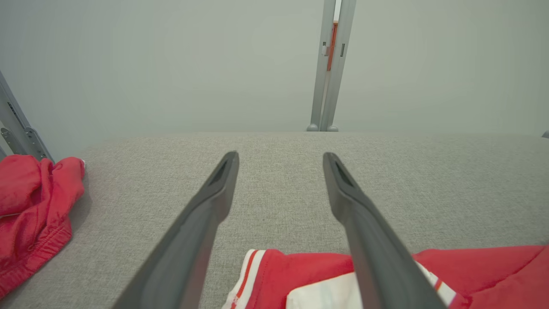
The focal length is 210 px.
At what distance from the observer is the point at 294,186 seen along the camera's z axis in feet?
0.87

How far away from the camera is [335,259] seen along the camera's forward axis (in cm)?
17.2

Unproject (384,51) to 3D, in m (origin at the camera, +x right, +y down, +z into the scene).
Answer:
(0.319, -0.277, 0.599)

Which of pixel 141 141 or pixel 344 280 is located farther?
pixel 141 141

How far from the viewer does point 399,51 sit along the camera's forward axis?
59.8cm

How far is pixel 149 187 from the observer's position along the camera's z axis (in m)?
0.26

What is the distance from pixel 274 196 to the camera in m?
0.25

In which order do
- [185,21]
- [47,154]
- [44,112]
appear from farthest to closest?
[47,154], [44,112], [185,21]

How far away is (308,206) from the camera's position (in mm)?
237

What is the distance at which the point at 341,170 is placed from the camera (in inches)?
3.56

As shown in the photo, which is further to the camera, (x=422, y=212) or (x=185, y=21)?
(x=185, y=21)

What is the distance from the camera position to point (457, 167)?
30.8 cm

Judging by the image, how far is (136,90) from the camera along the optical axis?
0.64 meters

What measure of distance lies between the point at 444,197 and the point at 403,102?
0.52 m

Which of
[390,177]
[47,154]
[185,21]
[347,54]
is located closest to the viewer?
[390,177]

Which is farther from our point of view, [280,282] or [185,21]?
[185,21]

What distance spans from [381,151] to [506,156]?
0.748 feet

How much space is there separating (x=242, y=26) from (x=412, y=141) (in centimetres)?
50.0

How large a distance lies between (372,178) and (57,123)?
971mm

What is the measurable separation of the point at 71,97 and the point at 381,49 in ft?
3.17

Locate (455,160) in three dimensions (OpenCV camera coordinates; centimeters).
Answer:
(29.0, 2.1, 32.6)

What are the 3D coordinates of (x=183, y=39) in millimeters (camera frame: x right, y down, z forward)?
(-251, -300, 576)

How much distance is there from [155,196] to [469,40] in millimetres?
872
